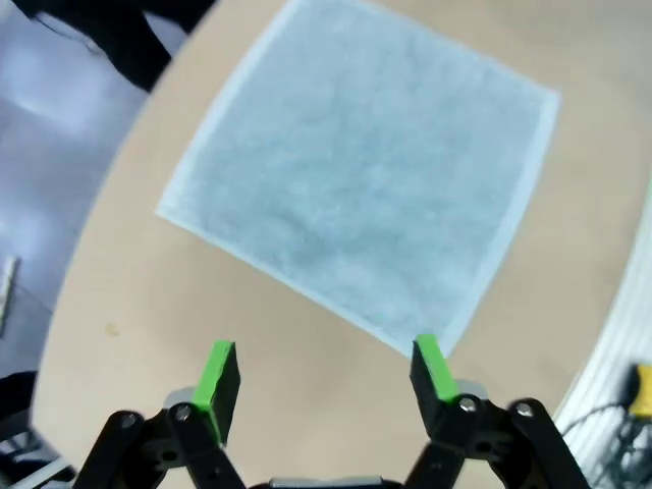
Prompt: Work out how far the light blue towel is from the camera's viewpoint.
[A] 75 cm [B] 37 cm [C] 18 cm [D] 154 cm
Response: [B] 37 cm

